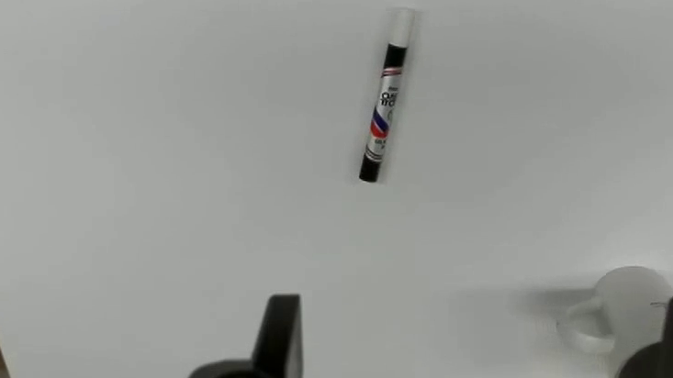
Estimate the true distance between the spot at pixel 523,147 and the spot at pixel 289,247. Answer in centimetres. 22.7 centimeters.
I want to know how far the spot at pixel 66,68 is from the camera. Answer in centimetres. 59.2 centimeters.
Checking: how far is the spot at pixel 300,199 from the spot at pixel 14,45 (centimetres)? 27.4 centimeters.
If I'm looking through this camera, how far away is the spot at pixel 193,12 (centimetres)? 56.0 centimeters.
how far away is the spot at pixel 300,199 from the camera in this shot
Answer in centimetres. 60.3 centimeters.
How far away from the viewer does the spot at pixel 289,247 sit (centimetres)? 62.2 centimeters.
